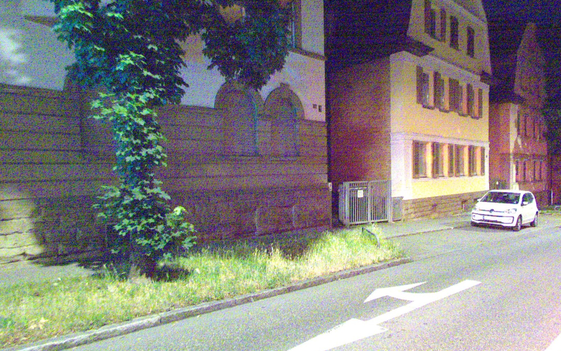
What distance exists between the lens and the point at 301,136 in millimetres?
10785

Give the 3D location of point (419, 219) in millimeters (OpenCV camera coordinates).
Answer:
(5761, 1766, 15022)

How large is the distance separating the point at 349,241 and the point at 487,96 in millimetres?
17267

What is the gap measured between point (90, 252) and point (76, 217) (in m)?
0.71

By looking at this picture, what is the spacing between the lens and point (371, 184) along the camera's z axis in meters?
16.0

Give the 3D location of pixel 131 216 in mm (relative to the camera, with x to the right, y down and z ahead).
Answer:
(-2049, 537, 4866)

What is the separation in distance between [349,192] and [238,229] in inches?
183

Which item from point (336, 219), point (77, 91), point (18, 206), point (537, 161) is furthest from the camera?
point (537, 161)

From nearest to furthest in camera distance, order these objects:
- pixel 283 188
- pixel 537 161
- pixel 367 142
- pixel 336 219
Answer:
pixel 283 188
pixel 336 219
pixel 367 142
pixel 537 161

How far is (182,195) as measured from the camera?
26.5 feet

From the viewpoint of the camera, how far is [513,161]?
2358 cm

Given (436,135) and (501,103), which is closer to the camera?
(436,135)

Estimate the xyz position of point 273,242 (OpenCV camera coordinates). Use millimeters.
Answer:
(-149, 1405, 7850)

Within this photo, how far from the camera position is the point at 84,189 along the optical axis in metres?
6.82

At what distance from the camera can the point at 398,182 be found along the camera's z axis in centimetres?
1504

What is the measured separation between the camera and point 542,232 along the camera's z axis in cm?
1282

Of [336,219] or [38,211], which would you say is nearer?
[38,211]

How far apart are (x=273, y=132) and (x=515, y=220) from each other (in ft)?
31.8

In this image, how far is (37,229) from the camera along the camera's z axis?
6.25 m

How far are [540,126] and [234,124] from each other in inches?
1090

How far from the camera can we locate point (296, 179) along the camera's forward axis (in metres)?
10.7

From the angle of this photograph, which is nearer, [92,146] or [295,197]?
[92,146]

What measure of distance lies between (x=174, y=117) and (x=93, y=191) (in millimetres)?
2317
